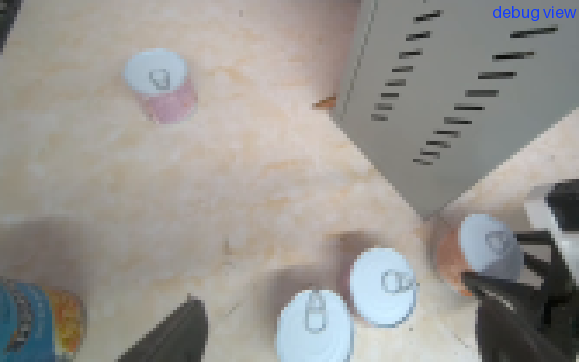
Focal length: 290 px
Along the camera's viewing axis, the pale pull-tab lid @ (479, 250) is 29.9 centimetres out.
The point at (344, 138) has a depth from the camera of 44.1 centimetres.
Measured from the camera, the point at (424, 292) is 35.4 centimetres away.
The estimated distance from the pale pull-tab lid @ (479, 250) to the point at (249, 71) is 41.5 centimetres.
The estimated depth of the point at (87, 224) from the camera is 38.0 centimetres.
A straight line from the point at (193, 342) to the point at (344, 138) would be 37.5 centimetres long.
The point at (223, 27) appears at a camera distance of 52.2 centimetres.
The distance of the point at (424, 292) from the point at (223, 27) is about 51.6 centimetres.
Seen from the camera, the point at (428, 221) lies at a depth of 39.0 centimetres.
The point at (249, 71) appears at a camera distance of 48.4 centimetres.
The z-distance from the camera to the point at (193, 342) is 10.2 centimetres.
